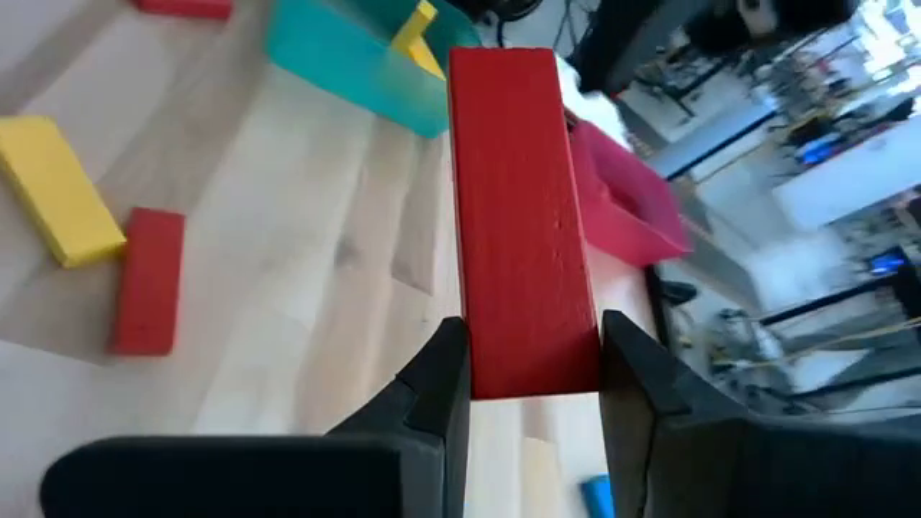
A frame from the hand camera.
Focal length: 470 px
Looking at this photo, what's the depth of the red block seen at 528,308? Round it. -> roughly 10 centimetres
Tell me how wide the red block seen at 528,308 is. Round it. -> roughly 3 centimetres
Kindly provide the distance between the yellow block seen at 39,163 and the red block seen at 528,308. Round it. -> roughly 25 centimetres
